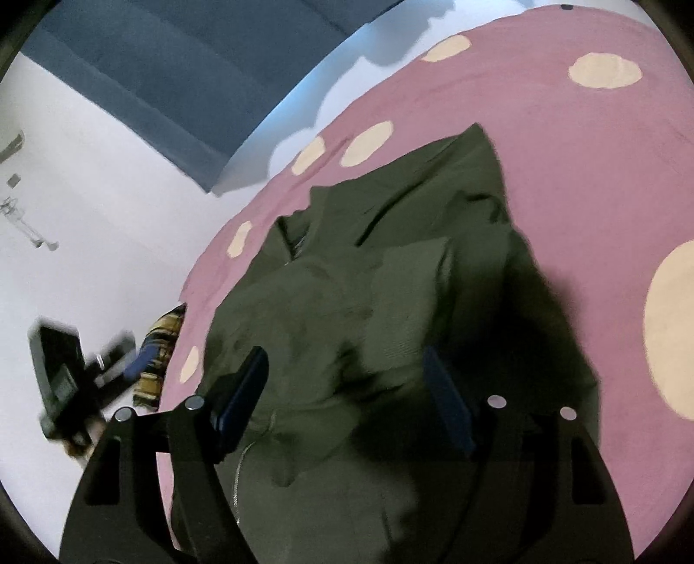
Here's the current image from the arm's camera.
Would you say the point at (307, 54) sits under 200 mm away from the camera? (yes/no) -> no
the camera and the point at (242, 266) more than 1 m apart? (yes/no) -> no
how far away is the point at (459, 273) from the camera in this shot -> 14.6 cm
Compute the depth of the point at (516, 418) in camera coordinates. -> 6.1 cm
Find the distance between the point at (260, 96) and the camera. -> 54.3 cm
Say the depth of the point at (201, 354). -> 48.4 cm
